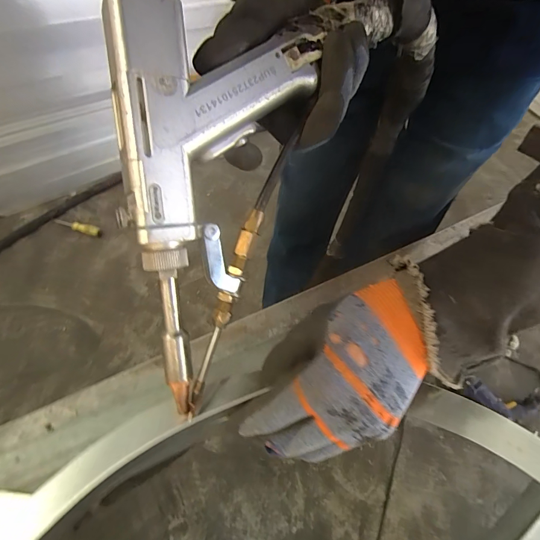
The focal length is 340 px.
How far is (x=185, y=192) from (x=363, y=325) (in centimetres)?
12.9

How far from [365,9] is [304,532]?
0.891m

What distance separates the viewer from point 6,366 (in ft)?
2.957

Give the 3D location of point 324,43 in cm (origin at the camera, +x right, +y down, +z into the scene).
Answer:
(3.7, -15.3, 23.3)

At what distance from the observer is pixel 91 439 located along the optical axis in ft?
0.755

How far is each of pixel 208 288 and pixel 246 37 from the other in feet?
3.065

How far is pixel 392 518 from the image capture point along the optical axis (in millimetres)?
753

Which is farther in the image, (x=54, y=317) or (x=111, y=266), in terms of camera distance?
(x=111, y=266)

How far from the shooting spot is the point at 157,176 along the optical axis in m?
0.192

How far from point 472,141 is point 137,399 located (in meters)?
0.490

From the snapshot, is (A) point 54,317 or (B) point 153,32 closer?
(B) point 153,32

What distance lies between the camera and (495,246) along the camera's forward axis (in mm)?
205

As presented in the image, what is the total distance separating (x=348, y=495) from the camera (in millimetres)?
783

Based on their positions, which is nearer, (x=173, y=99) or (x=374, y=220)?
(x=173, y=99)

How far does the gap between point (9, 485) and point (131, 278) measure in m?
0.957

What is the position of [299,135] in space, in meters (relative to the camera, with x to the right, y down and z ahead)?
(0.021, -0.096, 0.248)

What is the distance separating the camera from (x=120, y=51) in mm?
182

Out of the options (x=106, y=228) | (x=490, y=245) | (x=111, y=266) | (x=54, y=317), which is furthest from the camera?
(x=106, y=228)

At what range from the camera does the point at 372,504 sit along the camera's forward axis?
0.772 m

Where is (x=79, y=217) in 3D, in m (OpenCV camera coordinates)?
(-0.708, -0.196, 1.284)

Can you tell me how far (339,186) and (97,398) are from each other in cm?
50.6

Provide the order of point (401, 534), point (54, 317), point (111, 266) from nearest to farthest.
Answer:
point (401, 534)
point (54, 317)
point (111, 266)

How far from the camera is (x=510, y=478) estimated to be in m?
0.853
